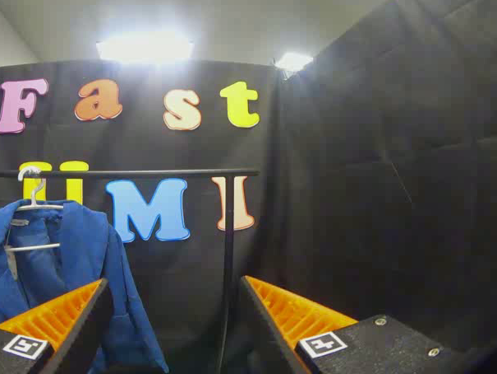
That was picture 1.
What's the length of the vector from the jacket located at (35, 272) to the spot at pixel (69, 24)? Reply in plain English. That's roughly 3026 mm.
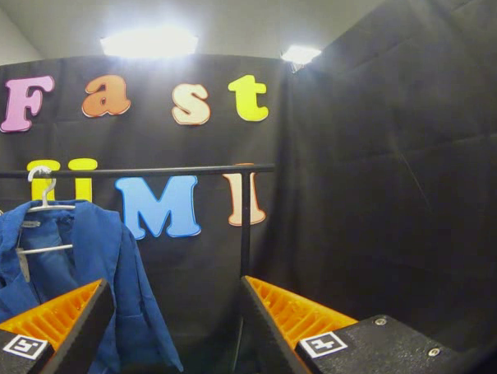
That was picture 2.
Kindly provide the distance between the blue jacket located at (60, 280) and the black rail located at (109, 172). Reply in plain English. About 288 mm.
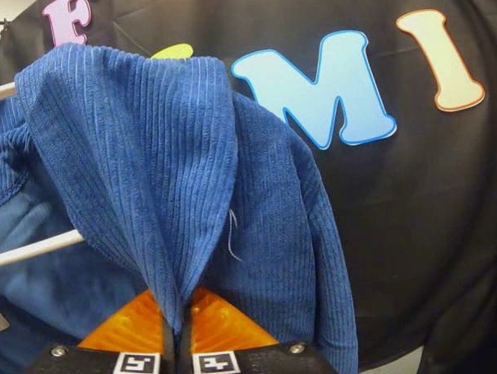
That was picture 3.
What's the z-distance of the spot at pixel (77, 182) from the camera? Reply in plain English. 96 mm or so.
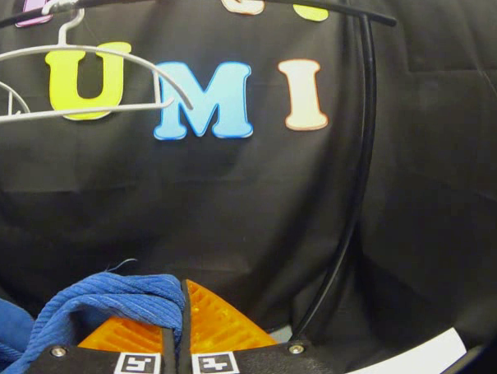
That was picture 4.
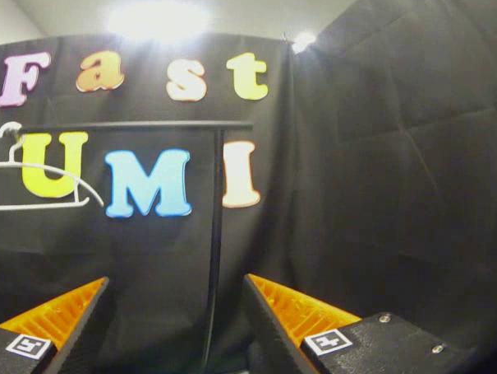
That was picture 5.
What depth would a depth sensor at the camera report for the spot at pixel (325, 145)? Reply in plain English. I'd say 1018 mm.
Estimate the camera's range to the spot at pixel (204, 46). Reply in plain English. Approximately 1101 mm.
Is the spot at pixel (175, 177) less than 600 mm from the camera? no
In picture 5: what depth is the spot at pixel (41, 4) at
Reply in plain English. The camera is 1450 mm from the spot at pixel (41, 4).
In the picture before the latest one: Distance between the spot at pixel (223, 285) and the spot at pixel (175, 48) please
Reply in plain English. Estimated: 991 mm.
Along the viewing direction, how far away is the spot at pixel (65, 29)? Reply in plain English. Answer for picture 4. Approximately 204 mm.
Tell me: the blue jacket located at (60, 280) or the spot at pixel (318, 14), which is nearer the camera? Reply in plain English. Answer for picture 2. The blue jacket located at (60, 280) is the nearer one.
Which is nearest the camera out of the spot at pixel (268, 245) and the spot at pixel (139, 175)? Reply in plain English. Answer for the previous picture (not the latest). The spot at pixel (139, 175) is closest.
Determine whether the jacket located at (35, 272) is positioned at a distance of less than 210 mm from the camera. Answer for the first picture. no
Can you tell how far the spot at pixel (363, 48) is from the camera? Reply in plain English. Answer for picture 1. Maybe 808 mm.
